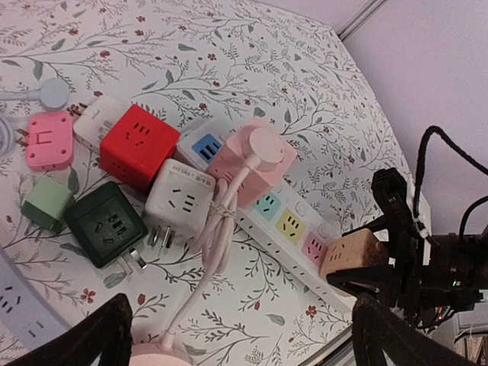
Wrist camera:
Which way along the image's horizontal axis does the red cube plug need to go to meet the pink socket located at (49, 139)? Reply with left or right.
Left.
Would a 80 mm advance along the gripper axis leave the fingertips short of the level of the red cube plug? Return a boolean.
True
